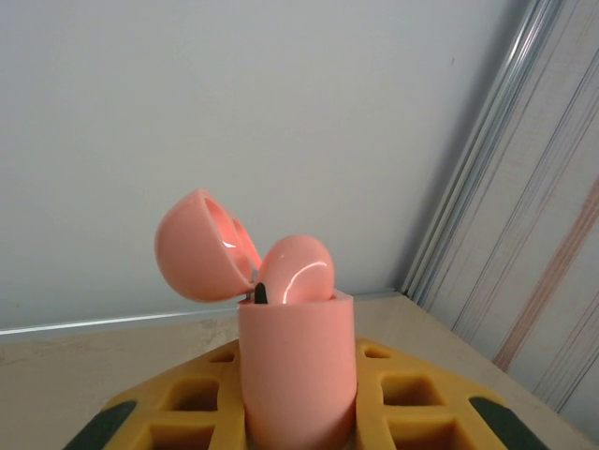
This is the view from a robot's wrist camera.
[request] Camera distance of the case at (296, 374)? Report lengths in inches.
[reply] ~2.3 inches
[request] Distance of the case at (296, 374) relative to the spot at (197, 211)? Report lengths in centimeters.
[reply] ~3.8 centimeters
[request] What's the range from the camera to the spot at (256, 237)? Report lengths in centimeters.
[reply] ~69.9 centimeters
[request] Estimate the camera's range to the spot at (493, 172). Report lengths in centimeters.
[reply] ~81.1 centimeters
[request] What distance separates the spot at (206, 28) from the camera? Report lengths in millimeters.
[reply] ~495 millimeters
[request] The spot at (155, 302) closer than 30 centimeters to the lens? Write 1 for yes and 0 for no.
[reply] 0
